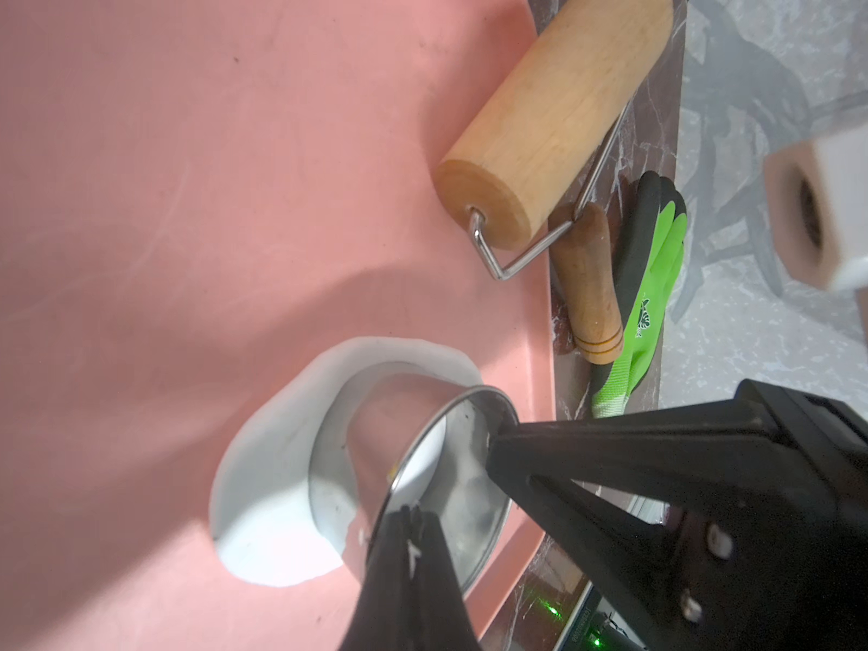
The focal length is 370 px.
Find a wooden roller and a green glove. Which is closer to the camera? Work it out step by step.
Wooden roller: at (508, 170), depth ≈ 10.9 cm
Green glove: at (659, 199), depth ≈ 28.6 cm
Compare the depths: 10.9 < 28.6
Closer to the camera: wooden roller
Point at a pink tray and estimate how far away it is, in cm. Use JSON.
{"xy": [168, 209], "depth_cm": 8.1}
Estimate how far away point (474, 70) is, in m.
0.145
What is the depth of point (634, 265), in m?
0.279
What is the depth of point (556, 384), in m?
0.246
